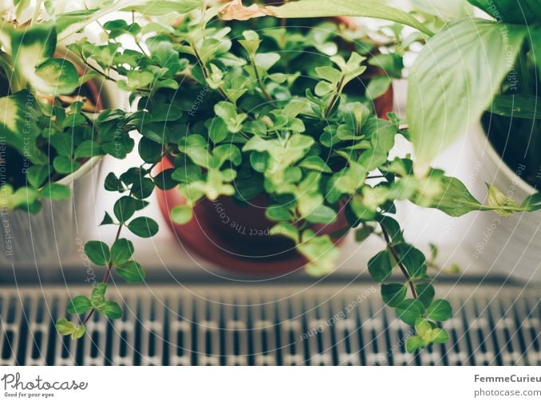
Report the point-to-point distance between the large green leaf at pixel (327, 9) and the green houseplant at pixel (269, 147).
Roughly 8.4 centimetres in a straight line.
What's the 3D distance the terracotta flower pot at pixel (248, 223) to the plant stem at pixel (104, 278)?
roughly 8.6 centimetres
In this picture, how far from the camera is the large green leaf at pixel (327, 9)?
Estimated at 48.9 centimetres.
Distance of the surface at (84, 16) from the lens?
The camera is 49.4 centimetres from the surface at (84, 16).
